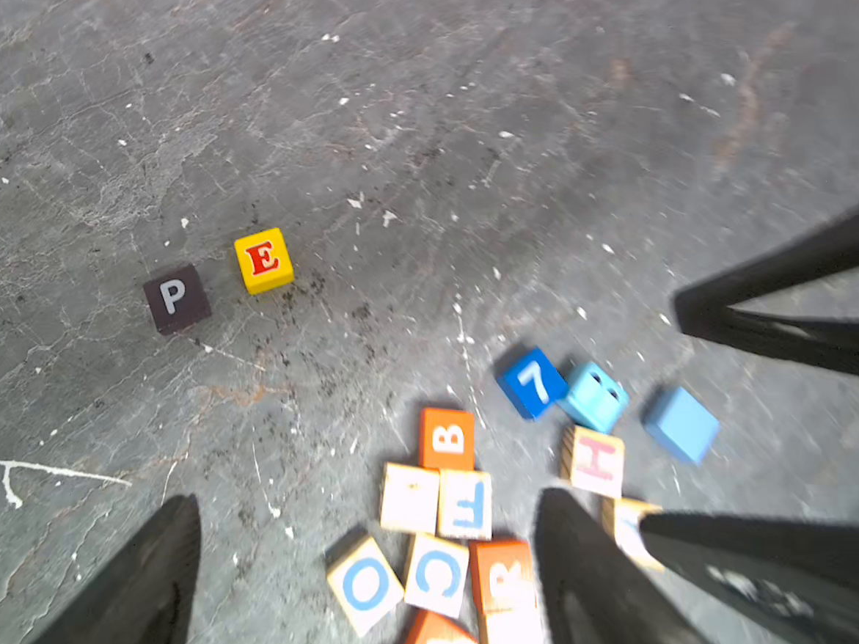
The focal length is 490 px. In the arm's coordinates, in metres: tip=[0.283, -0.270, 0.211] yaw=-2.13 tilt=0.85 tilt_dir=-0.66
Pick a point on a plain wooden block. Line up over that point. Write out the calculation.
Plain wooden block: at (409, 485)
Going straight down, the gripper lands at: (328, 483)
Error right in the picture ≈ 0.044 m
Error up in the picture ≈ -0.001 m
Picture right, in the arm's axes = (cos(yaw), sin(yaw)) = (cos(-2.13), sin(-2.13)) = (-0.531, -0.848)
Picture up, in the arm's axes = (-sin(yaw), cos(yaw)) = (0.848, -0.531)
Move = error right × picture right + error up × picture up = 0.044 × (-0.531, -0.848) + (-0.001) × (0.848, -0.531) = (-0.024, -0.037) m
New position = tip + move = (0.283, -0.270) + (-0.024, -0.037) = (0.259, -0.307) m
Distance to move = √((-0.024)² + (-0.037)²) = 0.044 m
Lined up already (within 0.02 m)? 0.044 ≥ 0.02, so no
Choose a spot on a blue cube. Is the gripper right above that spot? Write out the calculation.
Blue cube: at (678, 422)
Going straight down, the gripper lands at: (328, 483)
Error right in the picture ≈ 0.211 m
Error up in the picture ≈ 0.031 m
Picture right, in the arm's axes = (cos(yaw), sin(yaw)) = (cos(-2.13), sin(-2.13)) = (-0.531, -0.848)
Picture up, in the arm's axes = (-sin(yaw), cos(yaw)) = (0.848, -0.531)
Move = error right × picture right + error up × picture up = 0.211 × (-0.531, -0.848) + 0.031 × (0.848, -0.531) = (-0.086, -0.195) m
New position = tip + move = (0.283, -0.270) + (-0.086, -0.195) = (0.197, -0.465) m
Distance to move = √((-0.086)² + (-0.195)²) = 0.213 m
Lined up (within 0.02 m)? 0.213 ≥ 0.02, so no
